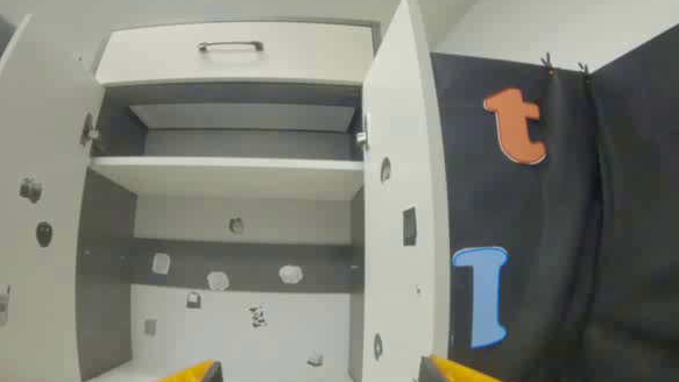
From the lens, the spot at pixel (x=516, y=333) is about 33.1 in away.
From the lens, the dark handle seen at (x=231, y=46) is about 24.7 in away.
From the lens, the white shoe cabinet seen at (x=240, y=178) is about 26.5 in away.
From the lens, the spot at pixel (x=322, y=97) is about 27.3 in away.
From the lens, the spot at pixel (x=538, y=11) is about 54.4 in away.
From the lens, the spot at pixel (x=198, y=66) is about 23.8 in away.
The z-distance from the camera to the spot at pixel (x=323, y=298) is 30.7 in.
